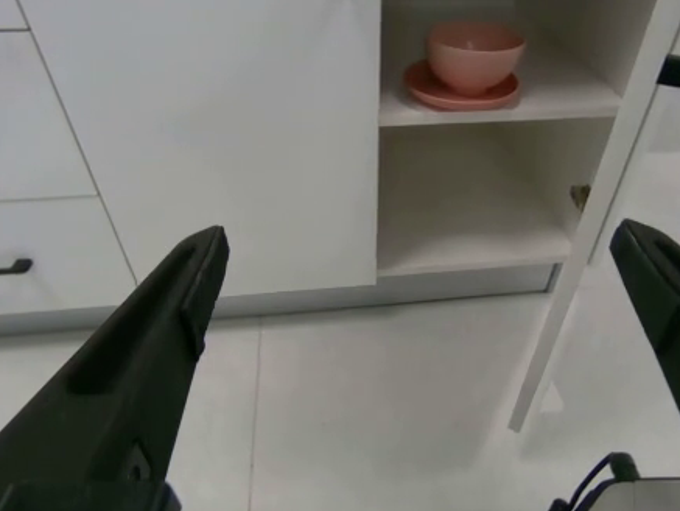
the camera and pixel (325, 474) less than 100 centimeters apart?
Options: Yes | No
Yes
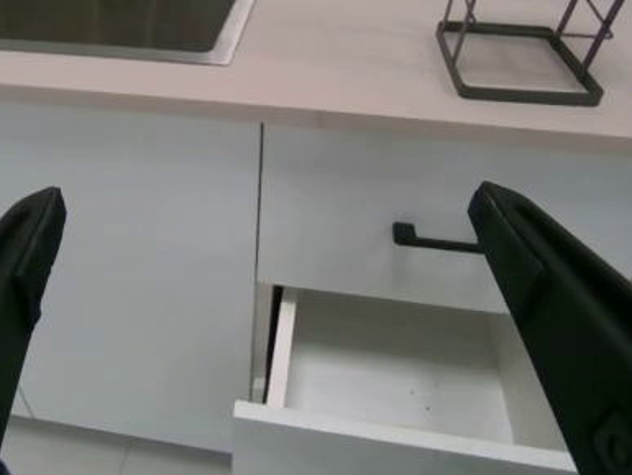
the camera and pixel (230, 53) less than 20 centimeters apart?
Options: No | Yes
No
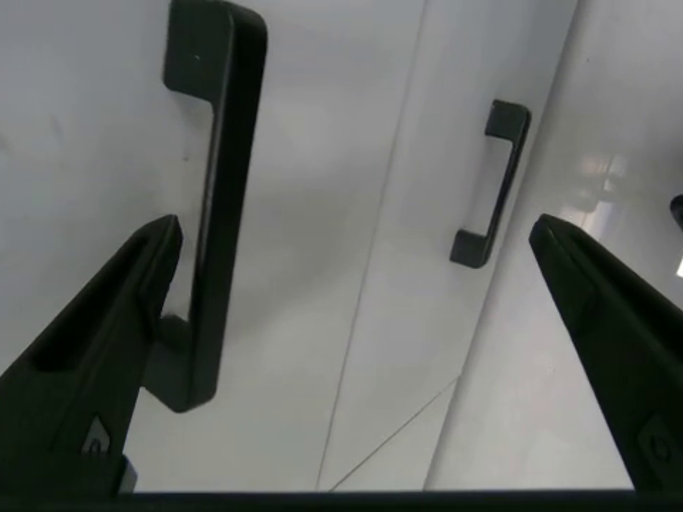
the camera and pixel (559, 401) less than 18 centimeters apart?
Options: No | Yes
No
